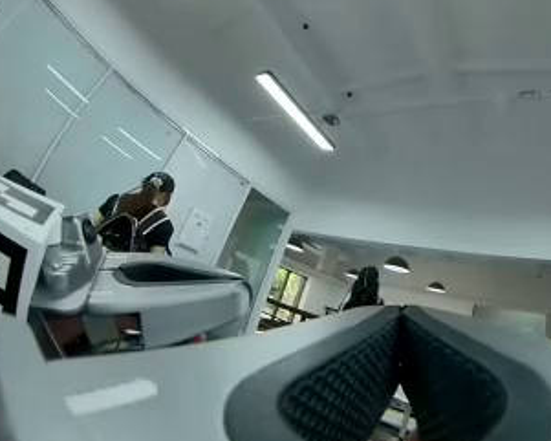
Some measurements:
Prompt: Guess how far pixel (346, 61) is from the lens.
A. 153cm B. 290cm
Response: B

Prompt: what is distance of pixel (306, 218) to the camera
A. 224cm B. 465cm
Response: B

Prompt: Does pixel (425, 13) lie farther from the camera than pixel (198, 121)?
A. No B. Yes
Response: A

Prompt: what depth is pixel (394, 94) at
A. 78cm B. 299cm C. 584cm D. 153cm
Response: B

